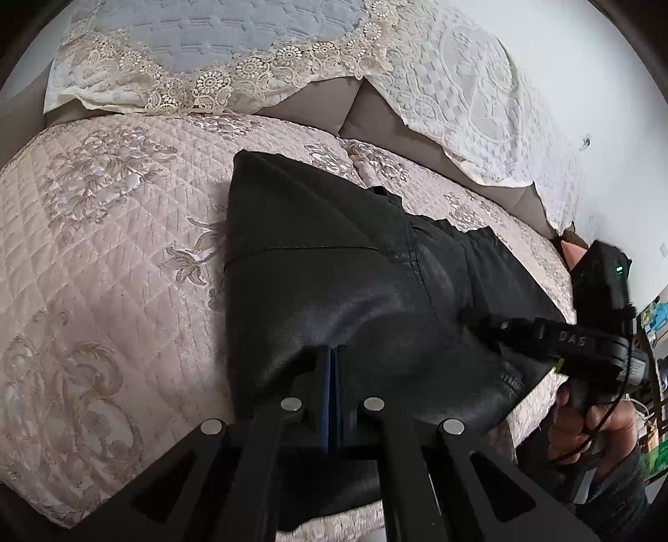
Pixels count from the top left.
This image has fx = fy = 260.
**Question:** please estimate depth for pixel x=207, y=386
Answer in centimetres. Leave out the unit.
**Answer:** 12.1

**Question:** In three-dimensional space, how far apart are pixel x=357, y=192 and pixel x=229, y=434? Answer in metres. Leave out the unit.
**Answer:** 0.190

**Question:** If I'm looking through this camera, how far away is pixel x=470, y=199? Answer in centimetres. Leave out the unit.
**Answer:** 57.2

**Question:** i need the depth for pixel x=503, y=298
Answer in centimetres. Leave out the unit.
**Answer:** 26.9

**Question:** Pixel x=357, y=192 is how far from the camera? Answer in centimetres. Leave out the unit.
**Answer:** 20.1

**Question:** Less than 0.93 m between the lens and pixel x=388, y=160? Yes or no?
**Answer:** yes

